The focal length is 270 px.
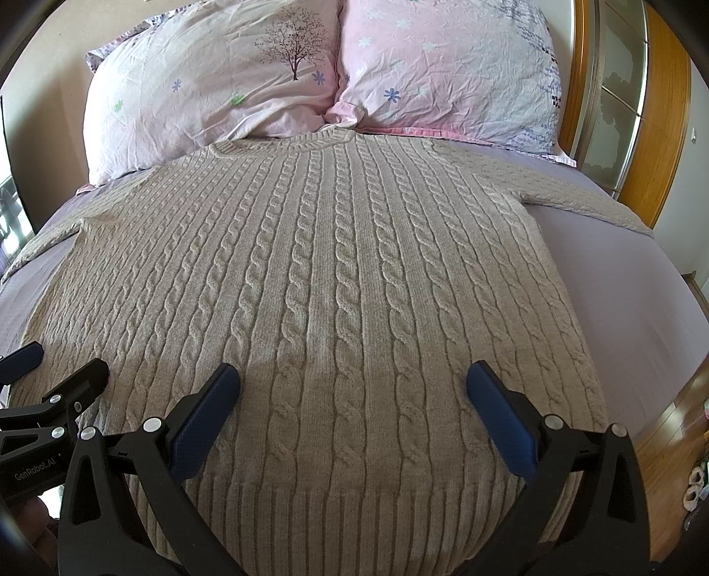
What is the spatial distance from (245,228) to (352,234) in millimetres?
81

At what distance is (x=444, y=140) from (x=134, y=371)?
1.609 ft

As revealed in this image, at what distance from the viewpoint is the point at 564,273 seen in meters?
0.166

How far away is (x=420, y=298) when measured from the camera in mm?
144

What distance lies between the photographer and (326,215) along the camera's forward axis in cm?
20.2

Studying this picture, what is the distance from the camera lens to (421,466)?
0.087 meters

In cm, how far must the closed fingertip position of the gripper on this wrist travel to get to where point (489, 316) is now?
7.6

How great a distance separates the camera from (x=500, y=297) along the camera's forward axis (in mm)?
143

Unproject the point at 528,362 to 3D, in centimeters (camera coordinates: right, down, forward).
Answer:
(8.8, 3.7, 11.4)

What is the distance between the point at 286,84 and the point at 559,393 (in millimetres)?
478

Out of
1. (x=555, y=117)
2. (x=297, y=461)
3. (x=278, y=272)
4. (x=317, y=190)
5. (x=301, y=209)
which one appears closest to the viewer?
(x=297, y=461)

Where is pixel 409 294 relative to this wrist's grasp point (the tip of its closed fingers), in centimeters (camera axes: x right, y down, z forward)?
(2.9, -3.4, 1.7)

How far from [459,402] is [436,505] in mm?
45

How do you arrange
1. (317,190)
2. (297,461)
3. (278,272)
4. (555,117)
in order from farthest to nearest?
(555,117) → (317,190) → (278,272) → (297,461)

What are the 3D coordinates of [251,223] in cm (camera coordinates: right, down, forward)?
(-7.9, -5.1, 19.8)

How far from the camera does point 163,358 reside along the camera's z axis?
0.115 meters

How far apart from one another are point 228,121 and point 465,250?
15.59 inches

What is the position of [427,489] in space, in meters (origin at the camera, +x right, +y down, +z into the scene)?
(0.028, 0.075, 0.080)

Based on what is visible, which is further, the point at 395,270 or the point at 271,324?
the point at 395,270

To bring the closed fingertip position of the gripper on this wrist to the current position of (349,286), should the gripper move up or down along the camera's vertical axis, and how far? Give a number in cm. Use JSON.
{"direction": "up", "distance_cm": 3.8}

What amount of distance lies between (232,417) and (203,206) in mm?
203

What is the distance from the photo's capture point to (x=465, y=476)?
8.2cm

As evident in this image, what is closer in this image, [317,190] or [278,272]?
[278,272]

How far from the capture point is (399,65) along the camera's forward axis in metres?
0.305

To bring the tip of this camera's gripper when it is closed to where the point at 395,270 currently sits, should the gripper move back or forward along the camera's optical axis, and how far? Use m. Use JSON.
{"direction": "forward", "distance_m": 0.031}

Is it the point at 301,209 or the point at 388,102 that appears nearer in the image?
the point at 301,209

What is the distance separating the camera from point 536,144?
36.8 centimetres
